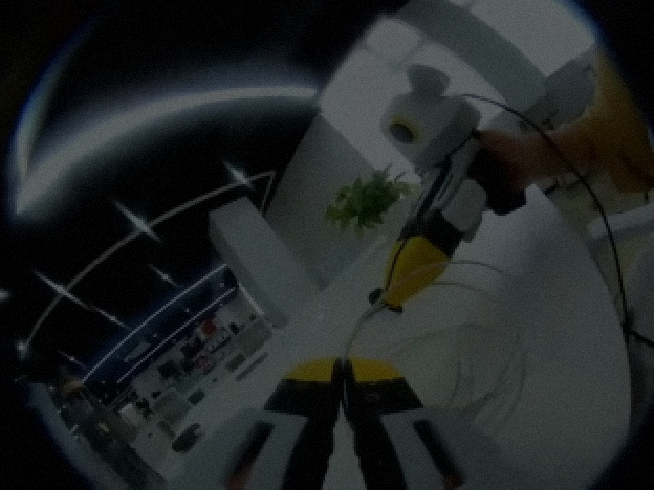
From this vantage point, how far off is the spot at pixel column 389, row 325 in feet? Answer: 0.8 feet.
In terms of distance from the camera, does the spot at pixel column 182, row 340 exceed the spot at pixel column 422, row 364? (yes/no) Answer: Yes.
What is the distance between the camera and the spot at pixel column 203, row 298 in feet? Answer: 14.5 feet.
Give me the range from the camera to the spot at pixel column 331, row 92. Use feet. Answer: 6.9 feet.
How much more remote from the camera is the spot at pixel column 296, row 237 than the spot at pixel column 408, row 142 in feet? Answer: 11.5 feet.
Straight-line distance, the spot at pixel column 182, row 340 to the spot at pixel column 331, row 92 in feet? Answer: 18.5 feet.
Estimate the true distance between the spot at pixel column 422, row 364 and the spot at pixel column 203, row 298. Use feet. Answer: 18.0 feet.
